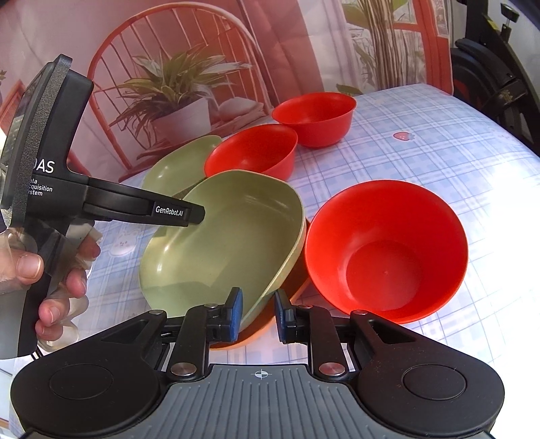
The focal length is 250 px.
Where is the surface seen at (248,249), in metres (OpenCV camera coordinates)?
(-0.007, 0.009, 0.186)

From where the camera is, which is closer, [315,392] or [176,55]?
[315,392]

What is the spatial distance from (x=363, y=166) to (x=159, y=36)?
0.46 m

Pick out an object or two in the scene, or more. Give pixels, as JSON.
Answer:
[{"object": "orange plate", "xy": [257, 334]}]

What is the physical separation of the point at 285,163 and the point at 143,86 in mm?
416

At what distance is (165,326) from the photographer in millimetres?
82

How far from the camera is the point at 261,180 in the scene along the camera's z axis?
18.4 centimetres

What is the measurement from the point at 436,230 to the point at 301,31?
47.5cm

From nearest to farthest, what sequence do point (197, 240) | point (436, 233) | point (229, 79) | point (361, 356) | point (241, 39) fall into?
point (361, 356) < point (436, 233) < point (197, 240) < point (241, 39) < point (229, 79)

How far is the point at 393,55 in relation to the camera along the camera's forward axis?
0.41 meters

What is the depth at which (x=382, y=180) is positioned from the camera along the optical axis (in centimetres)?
18.3

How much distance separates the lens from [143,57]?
388mm

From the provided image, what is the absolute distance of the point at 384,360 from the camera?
5.6 cm

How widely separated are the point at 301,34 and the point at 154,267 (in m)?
0.51

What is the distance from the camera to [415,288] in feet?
0.55

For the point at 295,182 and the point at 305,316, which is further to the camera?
the point at 295,182

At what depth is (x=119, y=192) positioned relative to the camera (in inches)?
4.93

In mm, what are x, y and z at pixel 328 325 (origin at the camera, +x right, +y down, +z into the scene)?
(24, 30, 81)
